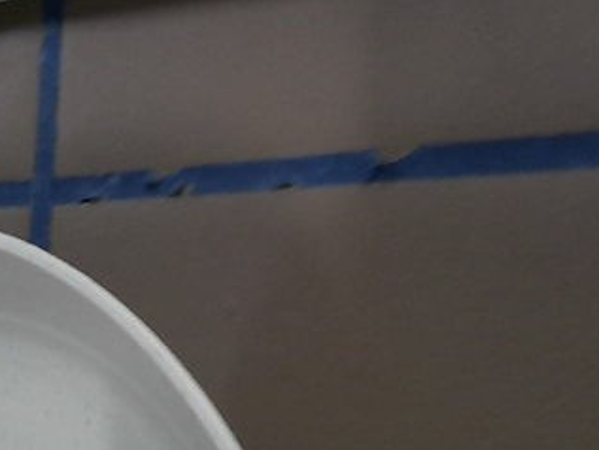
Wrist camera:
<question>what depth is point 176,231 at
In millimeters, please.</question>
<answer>277 mm</answer>
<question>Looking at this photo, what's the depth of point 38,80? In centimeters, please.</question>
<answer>31.6 cm</answer>
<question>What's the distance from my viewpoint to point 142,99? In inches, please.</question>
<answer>11.6 in</answer>
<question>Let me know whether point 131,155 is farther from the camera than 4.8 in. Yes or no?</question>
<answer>Yes</answer>
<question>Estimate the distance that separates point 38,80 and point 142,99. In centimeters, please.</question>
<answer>4.9 cm</answer>
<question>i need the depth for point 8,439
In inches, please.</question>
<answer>7.5 in</answer>
